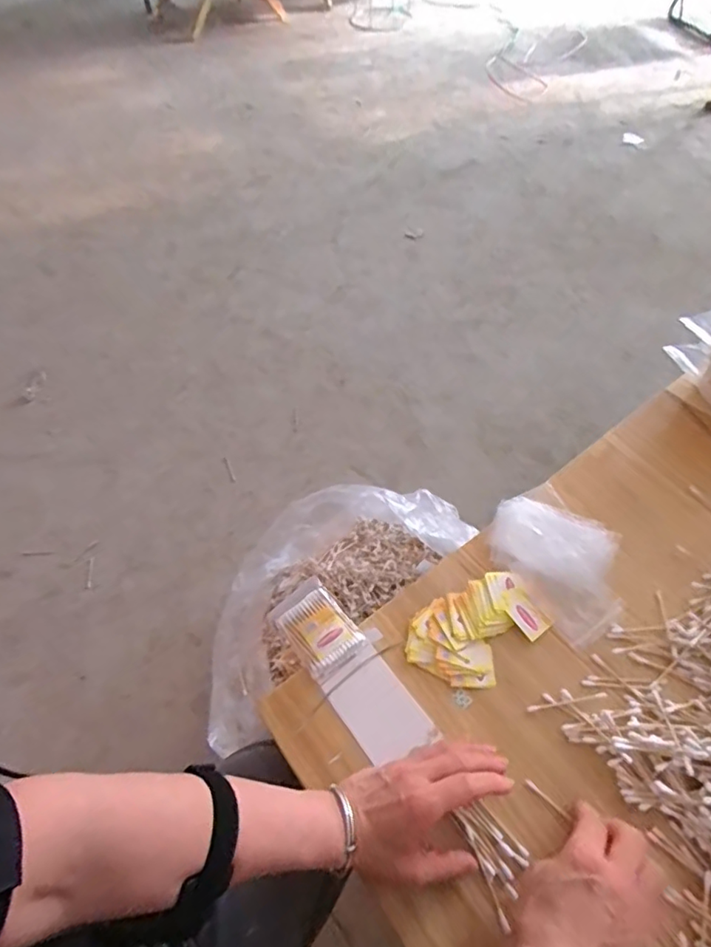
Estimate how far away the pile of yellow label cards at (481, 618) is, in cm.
51.1
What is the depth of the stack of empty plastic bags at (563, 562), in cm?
55.2
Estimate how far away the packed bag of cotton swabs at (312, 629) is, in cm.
52.6
